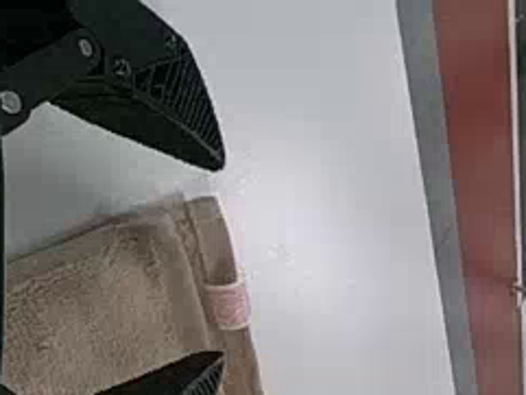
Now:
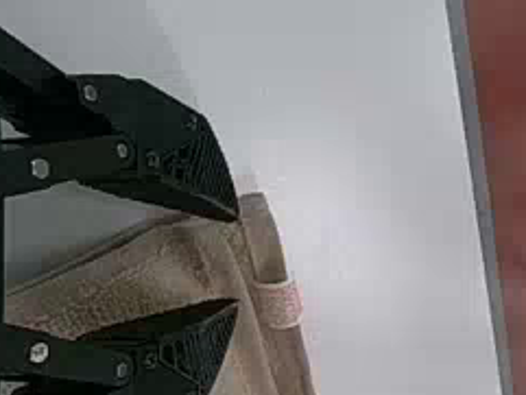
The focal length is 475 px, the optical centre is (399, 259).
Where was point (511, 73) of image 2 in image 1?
[479, 89]
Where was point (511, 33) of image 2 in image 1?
[479, 51]
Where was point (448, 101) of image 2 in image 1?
[402, 120]
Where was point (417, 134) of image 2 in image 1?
[372, 150]
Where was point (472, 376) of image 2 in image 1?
[427, 385]
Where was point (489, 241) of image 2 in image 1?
[456, 252]
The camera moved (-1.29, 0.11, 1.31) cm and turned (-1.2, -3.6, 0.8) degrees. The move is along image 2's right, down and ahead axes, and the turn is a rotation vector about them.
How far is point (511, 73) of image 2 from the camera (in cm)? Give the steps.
Same point in image 1: (479, 89)
Lens distortion: small
Corrected for the turn = (479, 89) rotated by (1.2, 3.6, -0.8) degrees = (508, 74)
Disparity in x = 508 - 511 = -3 px, too small to triangulate
Estimated depth ≈ 236.0 cm
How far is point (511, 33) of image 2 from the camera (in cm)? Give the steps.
Same point in image 1: (479, 51)
Lens distortion: small
Corrected for the turn = (479, 51) rotated by (1.2, 3.6, -0.8) degrees = (508, 35)
Disparity in x = 508 - 511 = -3 px, too small to triangulate
Estimated depth ≈ 227.7 cm
